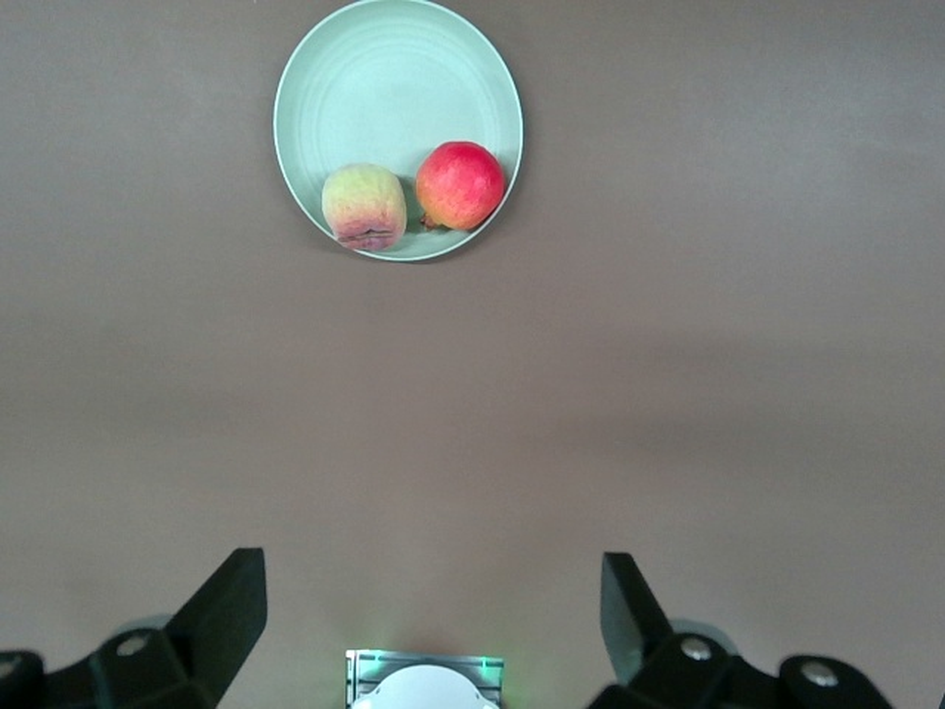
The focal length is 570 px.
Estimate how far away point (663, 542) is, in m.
0.665
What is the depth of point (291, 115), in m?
0.523
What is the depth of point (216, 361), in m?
0.601
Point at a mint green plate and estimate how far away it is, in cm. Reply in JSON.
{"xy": [392, 80], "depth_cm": 52.6}
